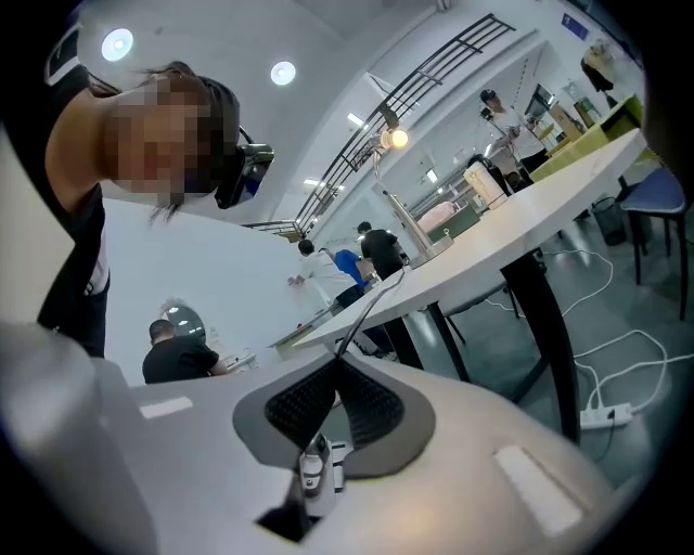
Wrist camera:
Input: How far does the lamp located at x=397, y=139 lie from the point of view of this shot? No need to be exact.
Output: ~0.4 meters.
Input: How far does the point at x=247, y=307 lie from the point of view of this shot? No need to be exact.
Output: ~1.6 meters.
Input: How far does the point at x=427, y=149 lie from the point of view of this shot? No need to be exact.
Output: ~2.7 meters.
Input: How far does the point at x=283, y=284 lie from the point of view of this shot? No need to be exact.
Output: ~2.1 meters.
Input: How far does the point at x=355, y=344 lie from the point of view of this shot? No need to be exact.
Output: ~1.5 meters.
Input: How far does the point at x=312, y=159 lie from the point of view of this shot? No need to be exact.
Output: ~5.0 meters.
